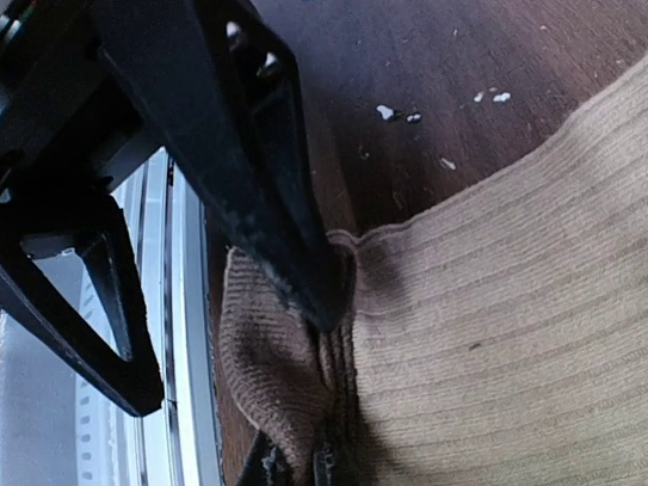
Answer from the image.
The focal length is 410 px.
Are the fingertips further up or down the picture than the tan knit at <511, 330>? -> down
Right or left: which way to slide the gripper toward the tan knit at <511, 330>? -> right
